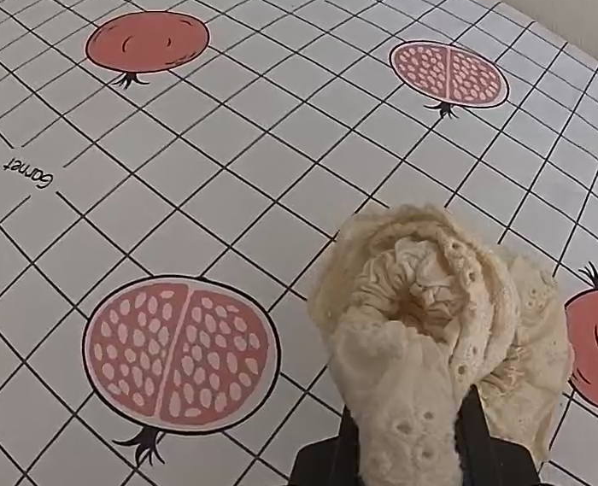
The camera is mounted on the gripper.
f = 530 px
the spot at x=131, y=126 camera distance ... 239mm
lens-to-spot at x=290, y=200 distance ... 224mm
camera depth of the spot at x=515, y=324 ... 109mm
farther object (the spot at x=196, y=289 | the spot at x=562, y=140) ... The spot at x=562, y=140
